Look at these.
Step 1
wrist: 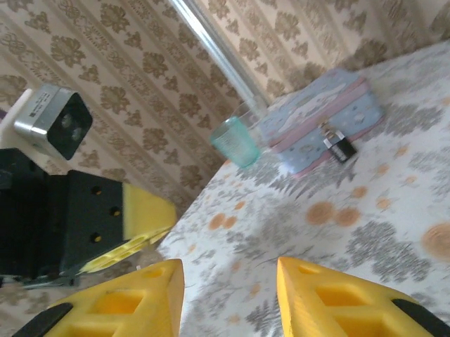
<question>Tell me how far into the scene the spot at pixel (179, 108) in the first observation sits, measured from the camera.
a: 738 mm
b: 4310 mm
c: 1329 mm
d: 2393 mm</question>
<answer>a</answer>
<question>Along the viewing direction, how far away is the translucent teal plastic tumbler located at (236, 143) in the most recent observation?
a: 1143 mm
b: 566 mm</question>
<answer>b</answer>
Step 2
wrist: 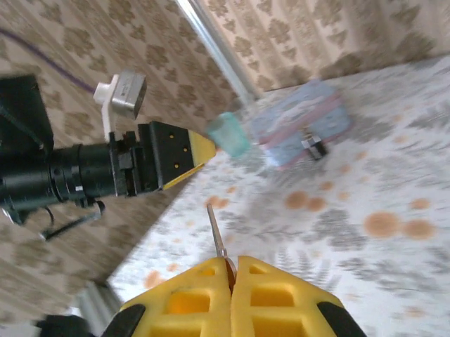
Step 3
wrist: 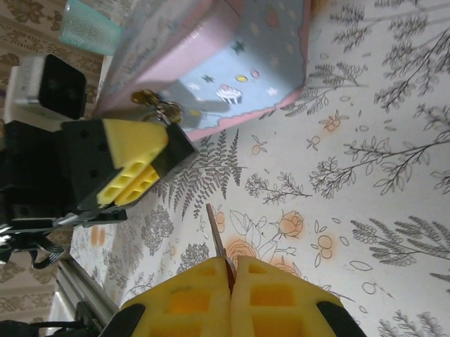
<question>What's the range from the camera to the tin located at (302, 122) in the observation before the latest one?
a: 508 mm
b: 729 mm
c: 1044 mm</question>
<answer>a</answer>
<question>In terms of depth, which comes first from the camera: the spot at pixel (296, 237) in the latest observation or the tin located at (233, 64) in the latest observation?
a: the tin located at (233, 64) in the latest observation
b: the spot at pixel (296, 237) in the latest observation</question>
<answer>a</answer>
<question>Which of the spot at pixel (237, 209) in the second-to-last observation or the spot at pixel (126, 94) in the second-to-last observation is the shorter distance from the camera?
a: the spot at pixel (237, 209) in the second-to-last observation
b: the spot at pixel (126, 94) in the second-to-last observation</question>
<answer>b</answer>
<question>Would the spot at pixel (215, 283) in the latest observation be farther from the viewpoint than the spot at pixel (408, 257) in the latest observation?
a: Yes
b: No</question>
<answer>b</answer>
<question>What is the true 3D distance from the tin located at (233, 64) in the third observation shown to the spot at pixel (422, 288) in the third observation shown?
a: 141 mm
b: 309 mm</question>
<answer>a</answer>
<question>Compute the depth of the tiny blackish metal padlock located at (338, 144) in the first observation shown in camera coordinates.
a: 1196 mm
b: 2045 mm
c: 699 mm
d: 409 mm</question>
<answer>d</answer>
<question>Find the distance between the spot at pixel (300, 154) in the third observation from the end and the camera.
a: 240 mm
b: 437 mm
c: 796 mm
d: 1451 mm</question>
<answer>b</answer>
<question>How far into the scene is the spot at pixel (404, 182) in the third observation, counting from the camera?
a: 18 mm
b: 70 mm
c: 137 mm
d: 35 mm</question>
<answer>c</answer>
